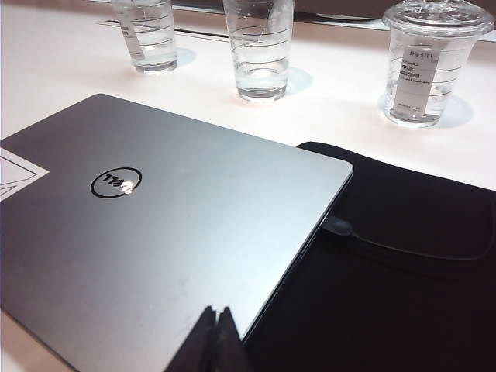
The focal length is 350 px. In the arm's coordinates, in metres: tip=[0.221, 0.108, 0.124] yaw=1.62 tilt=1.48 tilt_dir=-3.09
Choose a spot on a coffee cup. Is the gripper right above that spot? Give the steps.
Coffee cup: at (260, 47)
Spot straight below the gripper: below the picture
Offset right in the picture ~ 0.008 m
Offset up in the picture ~ 0.361 m
Picture right, in the arm's axes = (cos(yaw), sin(yaw)) = (cos(1.62), sin(1.62)) = (-0.049, 0.999)
Picture up, in the arm's axes = (-sin(yaw), cos(yaw)) = (-0.999, -0.049)
Move = offset right * picture right + offset up * picture up = 0.008 * (-0.049, 0.999) + 0.361 * (-0.999, -0.049) = (-0.361, -0.010) m
Goal = tip + move = (0.221, 0.108) + (-0.361, -0.010) = (-0.140, 0.098) m
Distance to move = sqrt((-0.361)**2 + (-0.010)**2) = 0.361 m
Lined up (within 0.02 m)? 0.361 >= 0.02, so no
